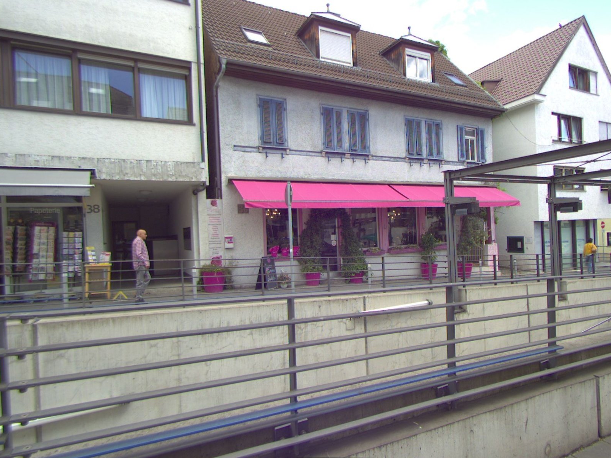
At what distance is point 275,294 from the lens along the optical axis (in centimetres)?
1028

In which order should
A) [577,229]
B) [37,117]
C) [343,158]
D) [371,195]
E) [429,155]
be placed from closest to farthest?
1. [37,117]
2. [371,195]
3. [343,158]
4. [429,155]
5. [577,229]

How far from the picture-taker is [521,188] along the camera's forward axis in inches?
739

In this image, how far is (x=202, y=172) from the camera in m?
11.3

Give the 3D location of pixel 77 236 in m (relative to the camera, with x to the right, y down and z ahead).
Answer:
(-5.76, 0.17, 9.94)

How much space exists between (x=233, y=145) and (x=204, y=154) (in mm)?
2279

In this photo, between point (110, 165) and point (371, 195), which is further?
point (371, 195)

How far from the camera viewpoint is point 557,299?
7.42 meters

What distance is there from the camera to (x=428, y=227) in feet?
48.3

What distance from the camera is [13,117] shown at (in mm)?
9561

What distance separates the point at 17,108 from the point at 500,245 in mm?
20874

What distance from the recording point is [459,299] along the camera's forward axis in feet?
20.6

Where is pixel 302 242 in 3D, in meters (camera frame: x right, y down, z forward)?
(-0.08, 0.43, 12.75)

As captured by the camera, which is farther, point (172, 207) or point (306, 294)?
point (172, 207)

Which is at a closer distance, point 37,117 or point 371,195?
point 37,117

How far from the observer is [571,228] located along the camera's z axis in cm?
1978

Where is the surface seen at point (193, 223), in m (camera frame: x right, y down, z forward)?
(-3.33, -0.16, 11.49)

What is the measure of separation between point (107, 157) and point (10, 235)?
2.91 metres

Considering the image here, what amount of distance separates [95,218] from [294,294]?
5596mm

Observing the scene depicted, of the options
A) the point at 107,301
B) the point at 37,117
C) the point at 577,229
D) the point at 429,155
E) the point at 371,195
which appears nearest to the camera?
the point at 107,301

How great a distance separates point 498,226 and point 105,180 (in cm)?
1875

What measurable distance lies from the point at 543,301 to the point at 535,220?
13.4 metres

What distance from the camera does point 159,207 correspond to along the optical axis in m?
18.7
